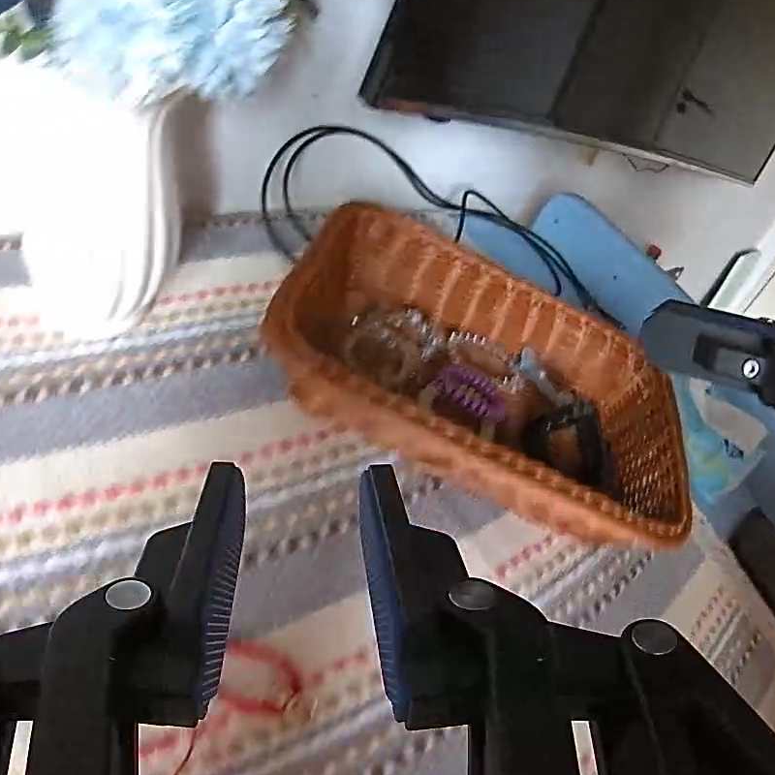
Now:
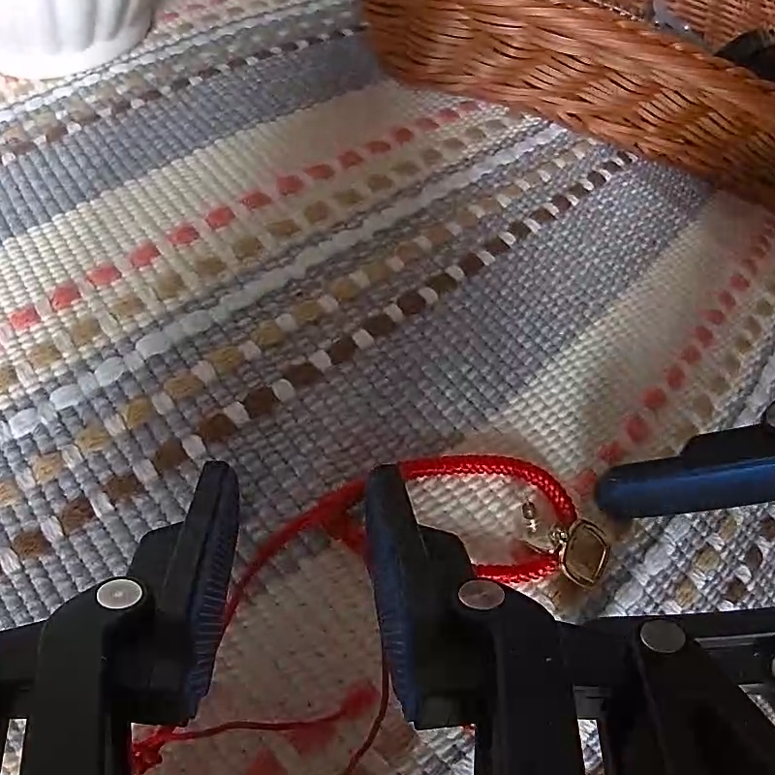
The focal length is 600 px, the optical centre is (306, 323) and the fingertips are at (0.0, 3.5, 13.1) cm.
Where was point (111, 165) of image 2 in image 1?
[106, 423]
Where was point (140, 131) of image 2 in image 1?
[126, 403]
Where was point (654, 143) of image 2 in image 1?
[458, 480]
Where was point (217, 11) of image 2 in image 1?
[198, 305]
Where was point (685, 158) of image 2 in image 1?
[480, 491]
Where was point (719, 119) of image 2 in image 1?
[494, 484]
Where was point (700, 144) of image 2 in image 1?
[490, 487]
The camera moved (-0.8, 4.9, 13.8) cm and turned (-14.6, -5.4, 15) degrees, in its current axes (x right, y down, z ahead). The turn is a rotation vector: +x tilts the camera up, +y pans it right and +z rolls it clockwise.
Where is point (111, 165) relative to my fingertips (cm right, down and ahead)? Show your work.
Same point in image 1: (106, 423)
Lens distortion: too large to triangulate
Depth: about 18.5 cm
Right of the camera: about -6.4 cm
Down from the camera: about -5.2 cm
From the fingertips = (right, down, depth) - fingertips = (-6.4, -5.2, 18.5) - (0.0, 3.5, 13.1) = (-6.4, -8.7, 5.4) cm
Would closing now pinch that exact spot? no
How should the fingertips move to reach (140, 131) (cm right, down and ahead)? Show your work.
Same point in image 1: (126, 403)
Lens distortion: too large to triangulate
Depth: about 19.5 cm
Right of the camera: about -5.7 cm
Down from the camera: about -6.7 cm
From the fingertips = (right, down, depth) - fingertips = (-5.7, -6.7, 19.5) - (0.0, 3.5, 13.1) = (-5.7, -10.2, 6.4) cm
Would closing now pinch that exact spot? no
